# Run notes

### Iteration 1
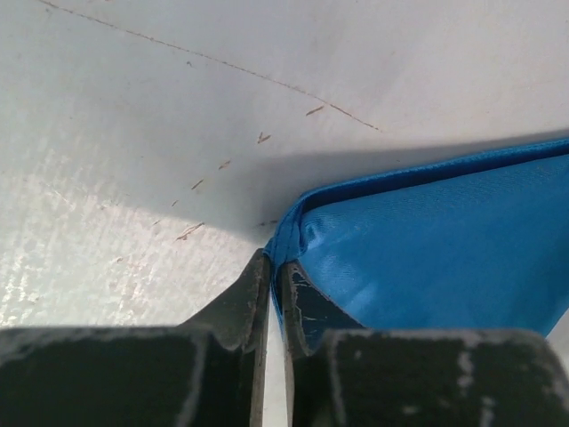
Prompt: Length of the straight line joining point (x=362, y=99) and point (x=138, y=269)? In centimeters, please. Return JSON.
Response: {"result_cm": 10.2}

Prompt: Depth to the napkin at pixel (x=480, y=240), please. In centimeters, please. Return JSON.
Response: {"result_cm": 19.9}

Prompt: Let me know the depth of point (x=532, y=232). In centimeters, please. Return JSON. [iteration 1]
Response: {"result_cm": 21.5}


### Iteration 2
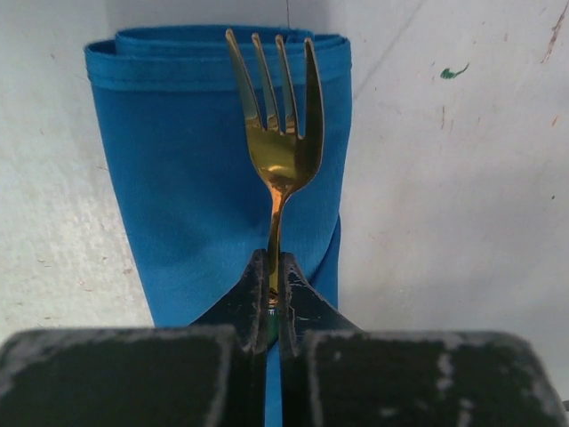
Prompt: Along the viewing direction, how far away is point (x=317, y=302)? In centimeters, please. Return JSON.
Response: {"result_cm": 9.2}

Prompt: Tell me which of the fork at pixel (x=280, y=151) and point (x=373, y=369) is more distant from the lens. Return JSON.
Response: {"result": "fork at pixel (x=280, y=151)"}

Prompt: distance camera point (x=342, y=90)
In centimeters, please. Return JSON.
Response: {"result_cm": 14.3}

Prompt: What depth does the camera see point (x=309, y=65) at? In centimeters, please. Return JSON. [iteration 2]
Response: {"result_cm": 12.3}

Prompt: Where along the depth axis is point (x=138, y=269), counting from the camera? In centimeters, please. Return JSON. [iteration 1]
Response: {"result_cm": 14.2}

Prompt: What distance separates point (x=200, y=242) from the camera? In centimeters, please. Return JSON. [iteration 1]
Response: {"result_cm": 14.5}

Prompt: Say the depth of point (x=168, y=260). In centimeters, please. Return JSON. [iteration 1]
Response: {"result_cm": 14.5}

